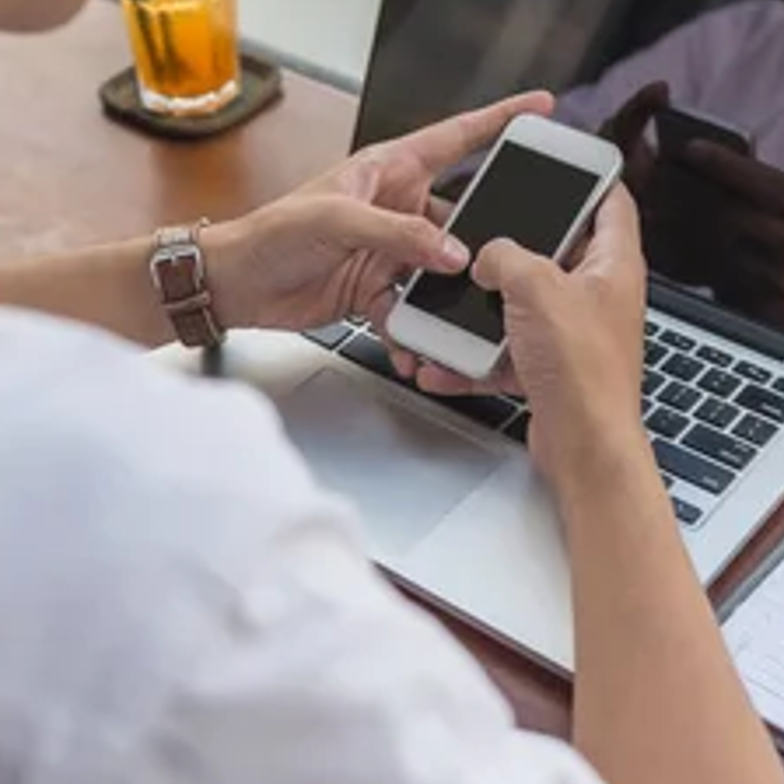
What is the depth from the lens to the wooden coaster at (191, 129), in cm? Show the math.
Edges: (102, 112), (283, 89)
Real size across the line of sight ≈ 10.6 cm
Size in pixels = √((283 - 102)² + (112 - 89)²) = 182 px
Focal length ≈ 1730 px
Depth = focal length × real size / size in pixels = 1730 × 10.6 / 182 = 100.8 cm
